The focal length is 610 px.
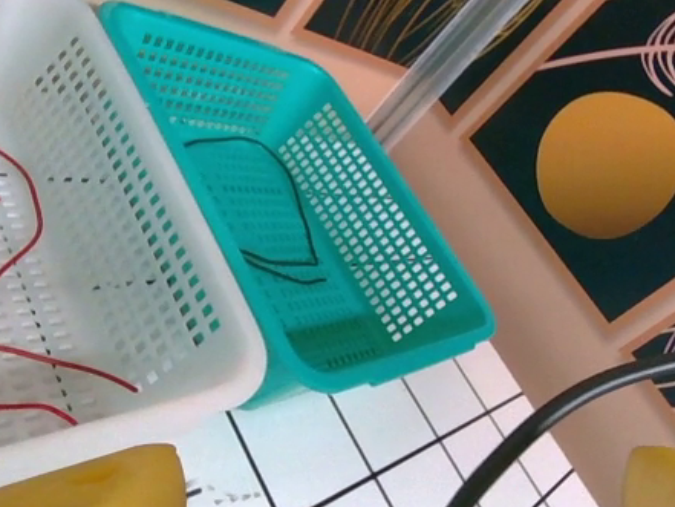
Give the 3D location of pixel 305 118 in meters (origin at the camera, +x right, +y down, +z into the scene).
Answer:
(-0.033, -0.145, 0.658)

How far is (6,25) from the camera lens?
1.461 feet

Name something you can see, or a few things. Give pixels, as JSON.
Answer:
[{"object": "thin black cable", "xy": [519, 435]}]

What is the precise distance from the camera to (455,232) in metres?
0.840

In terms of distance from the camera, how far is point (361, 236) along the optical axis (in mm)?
612

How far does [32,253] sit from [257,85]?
29.0 centimetres

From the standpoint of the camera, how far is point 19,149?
0.456 metres

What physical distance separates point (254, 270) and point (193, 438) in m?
0.175

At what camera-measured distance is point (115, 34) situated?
45.2 centimetres

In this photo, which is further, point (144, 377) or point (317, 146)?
point (317, 146)

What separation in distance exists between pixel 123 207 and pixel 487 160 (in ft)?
1.760

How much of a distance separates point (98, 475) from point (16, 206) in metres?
0.402

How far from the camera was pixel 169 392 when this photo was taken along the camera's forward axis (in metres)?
0.362

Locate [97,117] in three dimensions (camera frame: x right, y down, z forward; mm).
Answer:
(-163, -93, 428)

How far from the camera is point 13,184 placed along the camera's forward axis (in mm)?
441

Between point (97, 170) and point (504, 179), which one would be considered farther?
point (504, 179)

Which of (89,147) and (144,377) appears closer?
(144,377)

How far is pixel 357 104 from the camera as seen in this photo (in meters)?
0.847
